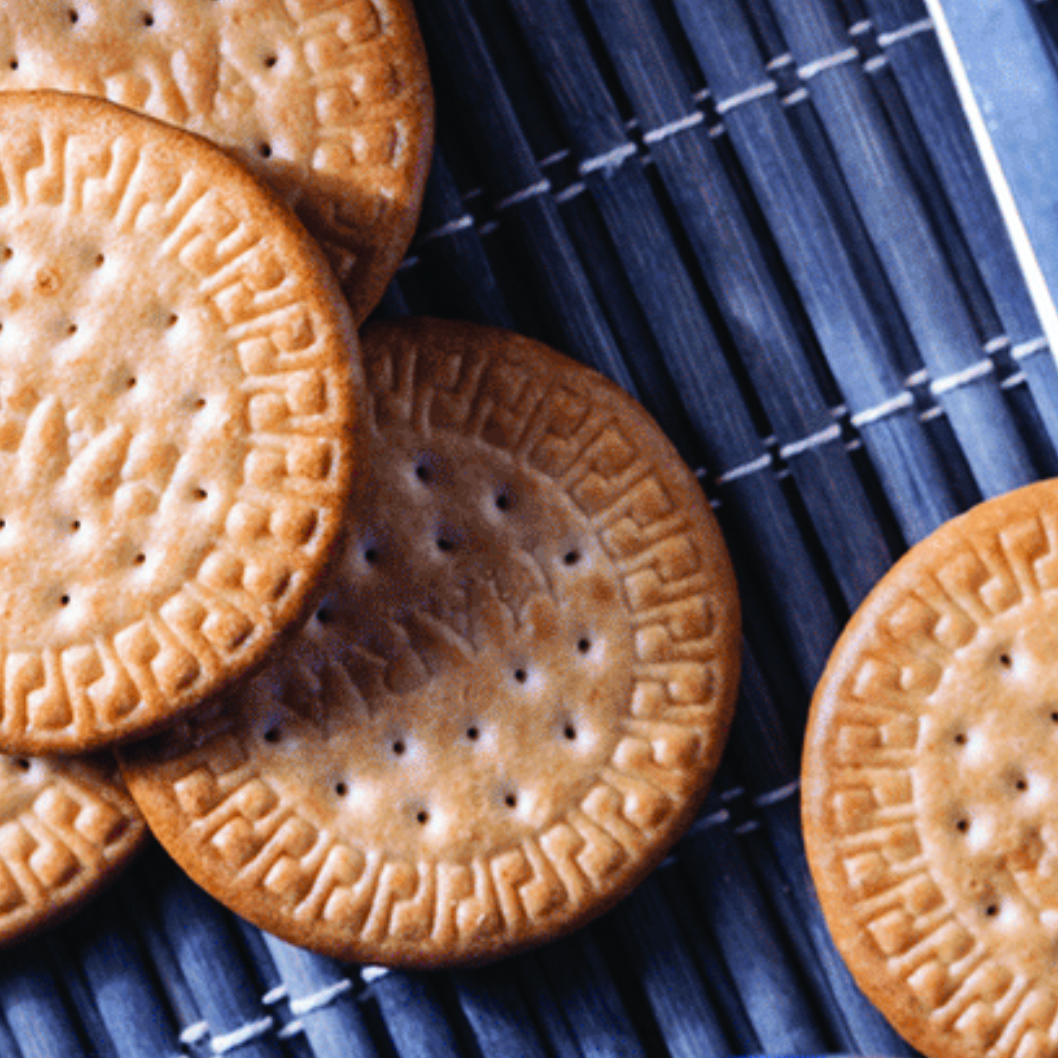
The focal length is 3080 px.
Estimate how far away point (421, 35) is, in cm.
32.1
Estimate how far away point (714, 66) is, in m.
0.323
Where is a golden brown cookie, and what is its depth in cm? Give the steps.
Position in the image: (40, 423)
Opposite edges: (22, 753), (58, 99)
Size in the image = √((58 - 22)² + (753 - 99)²) = 655 px
Actual size ≈ 6.5 cm
Distance from the camera = focal length × actual size / size in the image = 3080 × 6.5 / 655 = 30.6 cm
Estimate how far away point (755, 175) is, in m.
0.323
